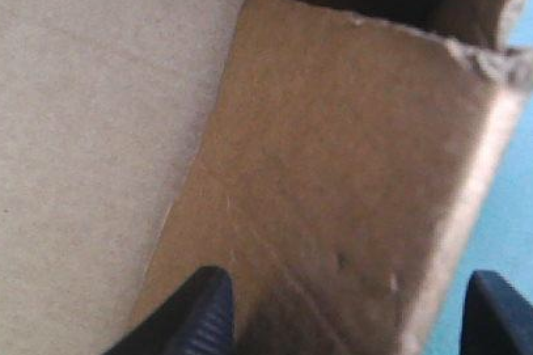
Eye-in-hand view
### How much lateral travel brings the tool tip in line with the brown cardboard box at <369, 97>?
Right: 0.003m

